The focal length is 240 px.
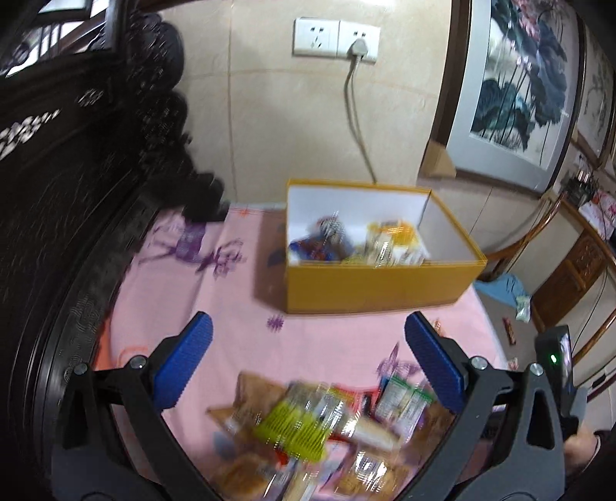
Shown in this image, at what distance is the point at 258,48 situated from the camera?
34.3 centimetres

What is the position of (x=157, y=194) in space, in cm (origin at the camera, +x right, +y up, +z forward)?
(-34.0, 11.5, 45.2)

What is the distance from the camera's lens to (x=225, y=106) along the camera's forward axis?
42.2 centimetres

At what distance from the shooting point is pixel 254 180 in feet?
1.81

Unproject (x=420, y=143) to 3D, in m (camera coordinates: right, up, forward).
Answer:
(0.283, 0.255, 0.508)

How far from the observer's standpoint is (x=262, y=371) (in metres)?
0.29

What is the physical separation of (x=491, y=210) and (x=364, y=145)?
572 mm

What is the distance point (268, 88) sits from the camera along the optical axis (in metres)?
0.41

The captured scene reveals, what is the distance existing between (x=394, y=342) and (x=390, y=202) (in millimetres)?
297

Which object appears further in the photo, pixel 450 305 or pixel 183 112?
pixel 450 305

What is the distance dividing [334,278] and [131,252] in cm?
36.4

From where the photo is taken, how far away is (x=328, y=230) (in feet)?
1.47

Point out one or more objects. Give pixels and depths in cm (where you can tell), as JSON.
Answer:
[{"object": "pink flowered cloth", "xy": [238, 308], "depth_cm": 36.7}, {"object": "lime-green band", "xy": [293, 432]}]

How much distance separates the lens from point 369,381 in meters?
0.29

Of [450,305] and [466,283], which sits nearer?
[466,283]

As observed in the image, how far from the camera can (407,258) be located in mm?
463

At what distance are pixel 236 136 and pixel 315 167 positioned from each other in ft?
0.66

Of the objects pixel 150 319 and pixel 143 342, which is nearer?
pixel 143 342
